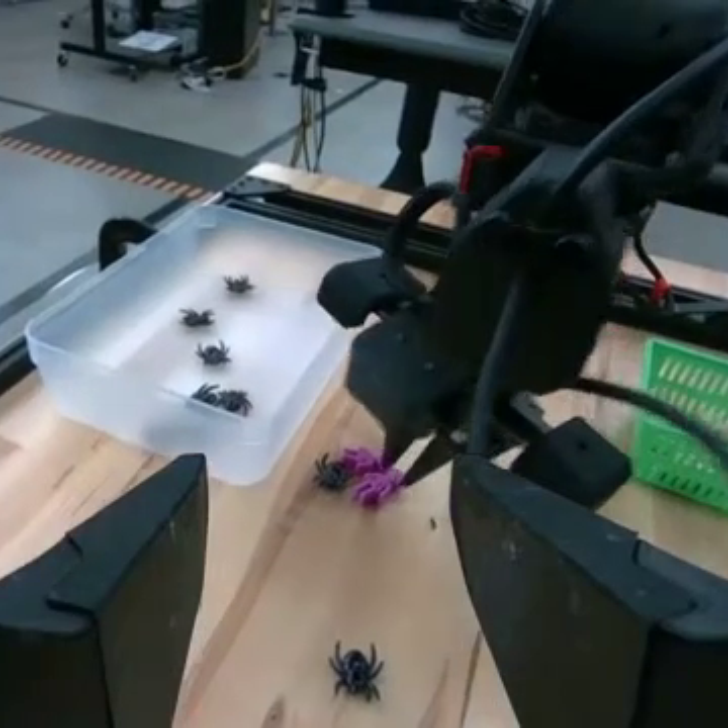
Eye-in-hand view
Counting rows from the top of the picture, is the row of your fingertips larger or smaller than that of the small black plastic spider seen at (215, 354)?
The row number is larger for the fingertips.
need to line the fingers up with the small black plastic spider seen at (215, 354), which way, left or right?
I'd say left.
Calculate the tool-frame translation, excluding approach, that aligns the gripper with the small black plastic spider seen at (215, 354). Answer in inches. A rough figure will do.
Shift 2 inches to the left and 4 inches down.
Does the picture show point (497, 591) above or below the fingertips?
In the picture, point (497, 591) is below the fingertips.
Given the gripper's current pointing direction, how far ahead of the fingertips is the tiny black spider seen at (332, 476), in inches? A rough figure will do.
11 inches along the approach axis.
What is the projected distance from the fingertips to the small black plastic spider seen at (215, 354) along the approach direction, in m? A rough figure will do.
Approximately 0.40 meters.
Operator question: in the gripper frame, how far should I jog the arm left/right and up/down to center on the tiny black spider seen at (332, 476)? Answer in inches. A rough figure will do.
The in-plane displacement from the gripper axis to the tiny black spider seen at (332, 476) amounts to 1 inch to the right and 6 inches down.
